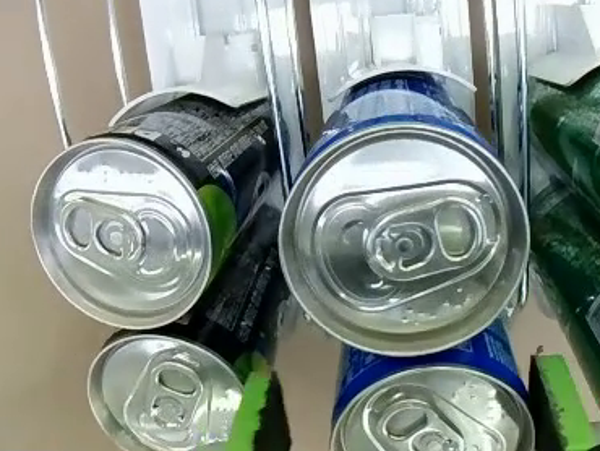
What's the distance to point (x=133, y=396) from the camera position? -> About 165mm
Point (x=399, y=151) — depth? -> About 113mm
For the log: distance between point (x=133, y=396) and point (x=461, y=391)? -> About 95mm
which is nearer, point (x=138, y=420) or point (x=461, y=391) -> Point (x=461, y=391)
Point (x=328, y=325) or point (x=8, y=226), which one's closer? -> Point (x=328, y=325)
